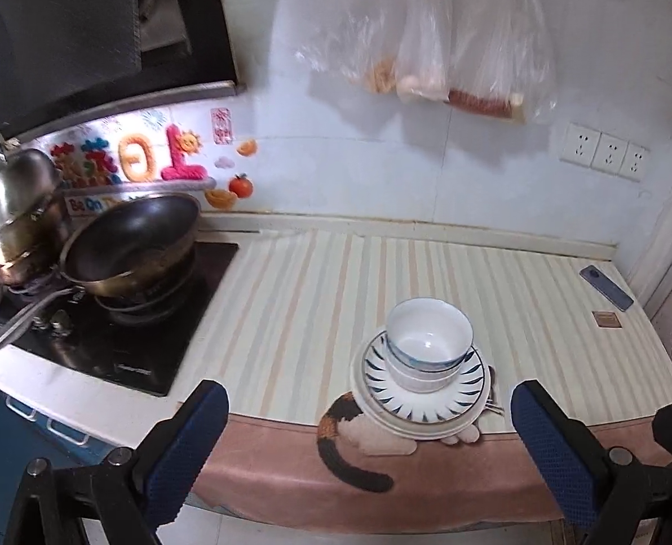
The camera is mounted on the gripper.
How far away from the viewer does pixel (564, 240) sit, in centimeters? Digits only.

73

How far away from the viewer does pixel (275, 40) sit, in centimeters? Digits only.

53

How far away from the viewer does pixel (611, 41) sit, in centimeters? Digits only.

40

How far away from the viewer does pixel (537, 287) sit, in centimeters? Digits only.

65

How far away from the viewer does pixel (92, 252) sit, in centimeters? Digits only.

57

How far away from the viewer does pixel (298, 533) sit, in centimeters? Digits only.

88

